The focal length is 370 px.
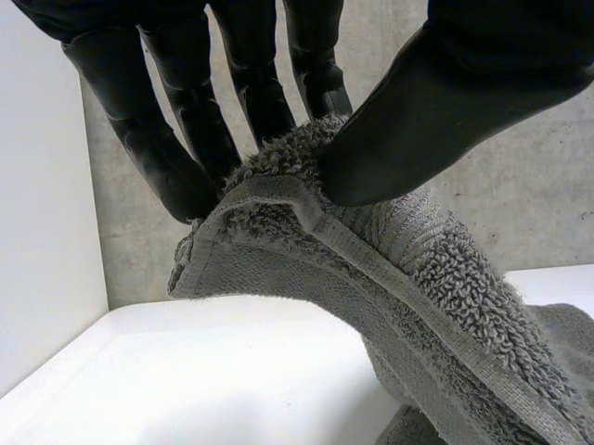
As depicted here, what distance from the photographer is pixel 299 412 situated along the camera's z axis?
1.092 feet

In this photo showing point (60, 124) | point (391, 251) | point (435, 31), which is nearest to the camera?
point (435, 31)

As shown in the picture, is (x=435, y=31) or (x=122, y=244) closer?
(x=435, y=31)

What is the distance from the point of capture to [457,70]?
2.51 inches

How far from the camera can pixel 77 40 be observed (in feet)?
0.325

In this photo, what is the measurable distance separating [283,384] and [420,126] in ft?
1.192

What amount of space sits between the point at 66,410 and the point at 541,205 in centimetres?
86.3

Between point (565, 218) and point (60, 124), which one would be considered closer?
point (60, 124)

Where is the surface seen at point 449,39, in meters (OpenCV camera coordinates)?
(0.026, -0.032, 0.063)

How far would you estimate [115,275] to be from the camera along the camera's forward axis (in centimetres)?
69.5

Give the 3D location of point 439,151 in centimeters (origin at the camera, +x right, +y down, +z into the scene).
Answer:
(3.0, -1.6, 7.7)

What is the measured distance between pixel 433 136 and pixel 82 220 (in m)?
0.675

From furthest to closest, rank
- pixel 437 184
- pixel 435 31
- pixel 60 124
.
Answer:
pixel 437 184, pixel 60 124, pixel 435 31

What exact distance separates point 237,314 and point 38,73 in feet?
1.554

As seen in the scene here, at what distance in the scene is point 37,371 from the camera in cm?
45.8

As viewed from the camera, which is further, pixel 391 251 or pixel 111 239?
pixel 111 239

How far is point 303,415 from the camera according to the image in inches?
12.91

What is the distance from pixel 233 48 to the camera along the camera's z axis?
0.452 ft

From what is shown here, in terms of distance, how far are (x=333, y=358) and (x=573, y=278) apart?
54.1 centimetres

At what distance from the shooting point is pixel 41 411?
1.213 feet

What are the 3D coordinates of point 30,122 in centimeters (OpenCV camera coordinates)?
(-37.5, -14.4, 50.5)

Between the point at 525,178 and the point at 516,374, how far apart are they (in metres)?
0.753

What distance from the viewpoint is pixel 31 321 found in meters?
0.469
